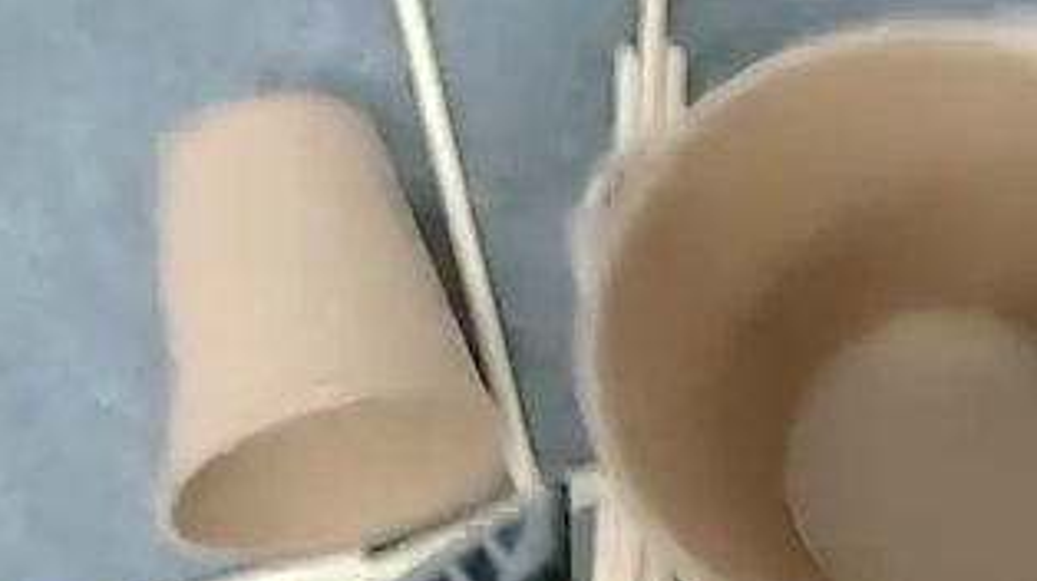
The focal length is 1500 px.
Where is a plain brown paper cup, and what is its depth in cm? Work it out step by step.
Location: (302, 335)
Edge pixels: (327, 96), (333, 548)
Span in the image = √((333 - 327)² + (548 - 96)²) = 452 px
Real span ≈ 10.0 cm
Depth = focal length × real span / span in the image = 1500 × 10.0 / 452 = 33.2 cm
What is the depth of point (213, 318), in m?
0.322
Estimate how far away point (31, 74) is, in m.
0.347
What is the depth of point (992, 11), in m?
0.329
